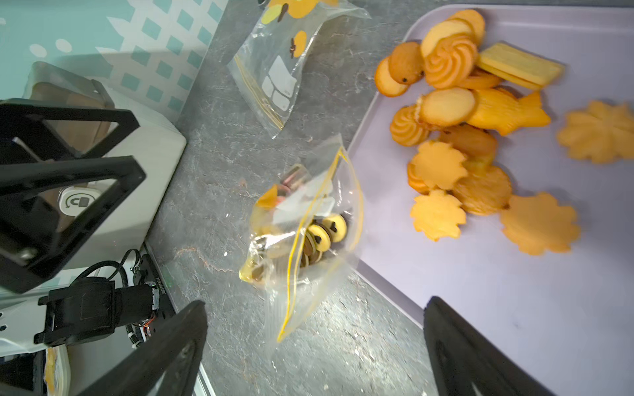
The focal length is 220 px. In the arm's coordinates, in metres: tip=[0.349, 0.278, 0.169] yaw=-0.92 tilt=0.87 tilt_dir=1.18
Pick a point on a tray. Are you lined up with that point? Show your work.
Tray: pixel (546, 306)
Spot straight below the gripper: (392, 281)
Gap right in the picture ≈ 0.111 m
Gap up in the picture ≈ -0.009 m
Picture right, in the arm's axes = (cos(yaw), sin(yaw)) = (cos(-0.92), sin(-0.92)) = (0.606, -0.796)
Picture up, in the arm's axes = (-sin(yaw), cos(yaw)) = (0.796, 0.606)
Move = gap right * picture right + gap up * picture up = 0.111 * (0.606, -0.796) + (-0.009) * (0.796, 0.606) = (0.060, -0.094) m
Goal = tip + move = (0.349, 0.278) + (0.060, -0.094) = (0.409, 0.184) m
Length of the move = sqrt(0.060^2 + (-0.094)^2) = 0.112 m
Lined up (within 0.02 m)? 0.112 >= 0.02, so no
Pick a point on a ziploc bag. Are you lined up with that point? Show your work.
Ziploc bag: pixel (265, 66)
Spot straight below the gripper: (392, 281)
Gap right in the picture ≈ -0.153 m
Gap up in the picture ≈ 0.278 m
Picture right, in the arm's axes = (cos(yaw), sin(yaw)) = (cos(-0.92), sin(-0.92)) = (0.606, -0.796)
Picture up, in the arm's axes = (-sin(yaw), cos(yaw)) = (0.796, 0.606)
Move = gap right * picture right + gap up * picture up = -0.153 * (0.606, -0.796) + 0.278 * (0.796, 0.606) = (0.129, 0.290) m
Goal = tip + move = (0.349, 0.278) + (0.129, 0.290) = (0.478, 0.568) m
Length of the move = sqrt(0.129^2 + 0.290^2) = 0.317 m
Lined up (within 0.02 m)? 0.317 >= 0.02, so no
